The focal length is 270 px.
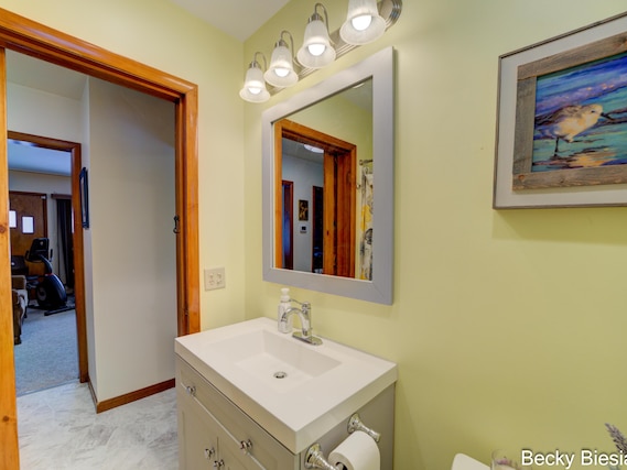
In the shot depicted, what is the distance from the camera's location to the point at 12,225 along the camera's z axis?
201 inches

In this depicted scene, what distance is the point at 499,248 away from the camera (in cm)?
77

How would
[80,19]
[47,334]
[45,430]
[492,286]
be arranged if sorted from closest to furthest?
[492,286]
[80,19]
[45,430]
[47,334]

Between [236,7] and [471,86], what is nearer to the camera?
[471,86]

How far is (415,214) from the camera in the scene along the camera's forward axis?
36.4 inches

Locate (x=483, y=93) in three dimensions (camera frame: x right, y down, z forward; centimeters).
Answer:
(48, -40, 79)

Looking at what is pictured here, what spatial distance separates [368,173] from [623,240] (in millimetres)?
678

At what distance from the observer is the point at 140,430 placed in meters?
1.76

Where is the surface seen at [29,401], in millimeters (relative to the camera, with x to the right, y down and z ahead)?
(-2169, 1266, 1985)

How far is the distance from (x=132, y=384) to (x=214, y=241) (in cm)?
155

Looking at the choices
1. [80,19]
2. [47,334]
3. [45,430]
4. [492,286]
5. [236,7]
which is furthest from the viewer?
[47,334]

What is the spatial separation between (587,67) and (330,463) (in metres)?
1.13

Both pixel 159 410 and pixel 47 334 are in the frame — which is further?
pixel 47 334

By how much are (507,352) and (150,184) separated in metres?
2.44

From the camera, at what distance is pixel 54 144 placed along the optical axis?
218 centimetres

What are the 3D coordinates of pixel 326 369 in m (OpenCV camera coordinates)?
(0.05, 0.53, 1.07)

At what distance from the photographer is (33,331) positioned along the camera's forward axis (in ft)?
11.2

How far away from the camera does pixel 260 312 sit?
154 centimetres

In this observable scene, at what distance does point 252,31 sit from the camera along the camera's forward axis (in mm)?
1499

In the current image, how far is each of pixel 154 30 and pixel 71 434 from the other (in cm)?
245

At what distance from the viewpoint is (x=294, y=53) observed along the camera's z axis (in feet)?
4.24

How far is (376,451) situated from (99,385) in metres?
2.15
